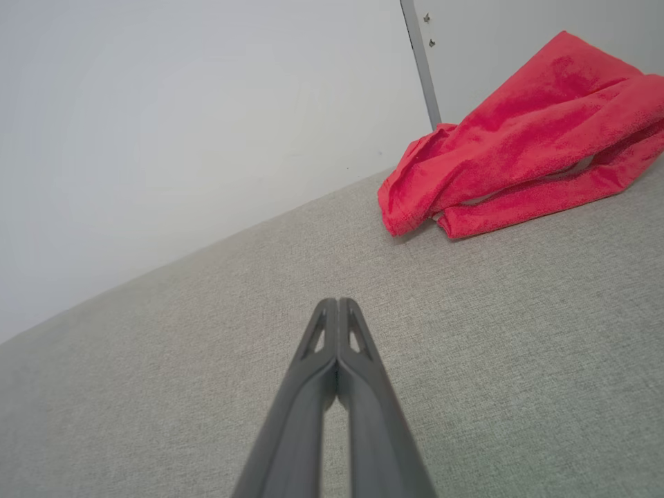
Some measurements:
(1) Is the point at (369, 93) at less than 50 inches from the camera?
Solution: yep
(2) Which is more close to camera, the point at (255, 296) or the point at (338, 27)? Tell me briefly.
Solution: The point at (255, 296), I think.
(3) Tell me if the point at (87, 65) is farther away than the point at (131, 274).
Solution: nope
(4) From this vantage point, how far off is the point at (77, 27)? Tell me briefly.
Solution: Roughly 19.9 inches from the viewpoint.
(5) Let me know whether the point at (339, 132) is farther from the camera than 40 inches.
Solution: nope
